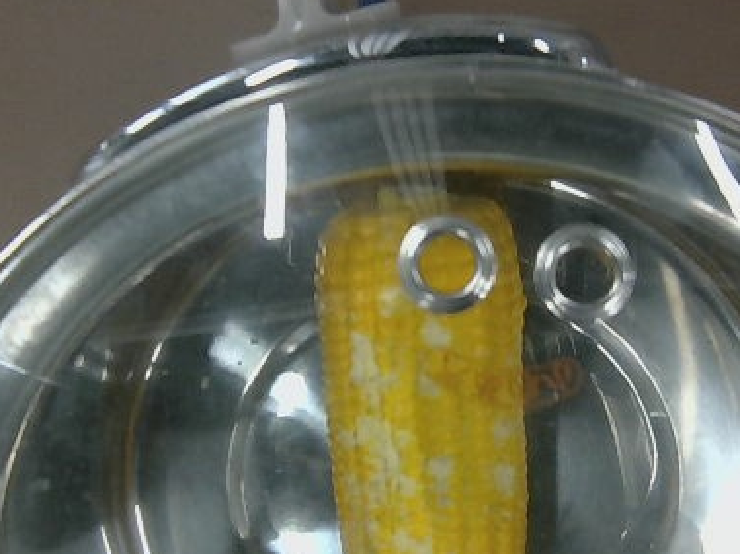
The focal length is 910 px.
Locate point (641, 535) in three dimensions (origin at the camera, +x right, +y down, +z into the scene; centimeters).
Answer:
(8.3, 7.9, 27.0)

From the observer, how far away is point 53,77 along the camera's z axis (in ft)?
0.97

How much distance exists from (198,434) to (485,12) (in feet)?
0.51

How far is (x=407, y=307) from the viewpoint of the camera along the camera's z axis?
0.20 m

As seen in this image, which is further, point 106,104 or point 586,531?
point 106,104

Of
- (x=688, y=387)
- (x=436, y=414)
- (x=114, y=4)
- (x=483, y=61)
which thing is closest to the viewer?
(x=483, y=61)

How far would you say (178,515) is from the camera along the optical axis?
0.907 feet

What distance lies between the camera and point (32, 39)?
11.62 inches

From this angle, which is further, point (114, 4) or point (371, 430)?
point (114, 4)

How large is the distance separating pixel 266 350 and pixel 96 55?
0.11 meters

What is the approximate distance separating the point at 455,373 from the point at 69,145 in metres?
0.16

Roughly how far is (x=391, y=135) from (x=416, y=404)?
6.7 centimetres

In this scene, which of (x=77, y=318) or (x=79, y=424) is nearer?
(x=77, y=318)

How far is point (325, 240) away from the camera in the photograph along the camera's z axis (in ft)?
0.73

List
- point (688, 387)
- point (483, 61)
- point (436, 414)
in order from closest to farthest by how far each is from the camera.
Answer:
point (483, 61) < point (436, 414) < point (688, 387)

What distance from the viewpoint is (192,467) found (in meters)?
0.28

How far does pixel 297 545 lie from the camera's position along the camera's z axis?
0.28 meters

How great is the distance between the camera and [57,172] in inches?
11.92

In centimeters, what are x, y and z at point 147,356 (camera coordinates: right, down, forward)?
(-6.2, 2.2, 25.4)

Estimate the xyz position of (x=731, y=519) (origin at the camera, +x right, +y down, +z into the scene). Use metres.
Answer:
(0.106, 0.072, 0.260)

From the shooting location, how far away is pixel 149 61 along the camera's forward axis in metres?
0.29

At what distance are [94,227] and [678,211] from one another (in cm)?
11.0

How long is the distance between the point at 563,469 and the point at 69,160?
7.31 inches
